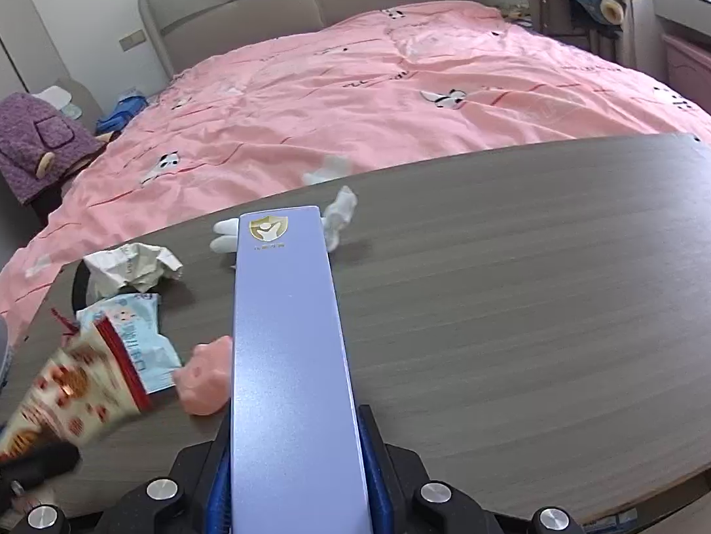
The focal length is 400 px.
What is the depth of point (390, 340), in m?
0.221
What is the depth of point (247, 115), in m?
0.822
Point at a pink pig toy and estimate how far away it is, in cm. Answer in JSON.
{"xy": [203, 379], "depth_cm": 20.2}
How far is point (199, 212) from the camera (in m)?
0.561
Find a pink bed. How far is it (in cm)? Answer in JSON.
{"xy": [364, 92], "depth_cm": 67.1}
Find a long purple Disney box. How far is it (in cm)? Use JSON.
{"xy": [292, 387], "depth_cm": 10.1}
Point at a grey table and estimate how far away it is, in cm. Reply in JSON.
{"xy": [560, 301], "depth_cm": 19.8}
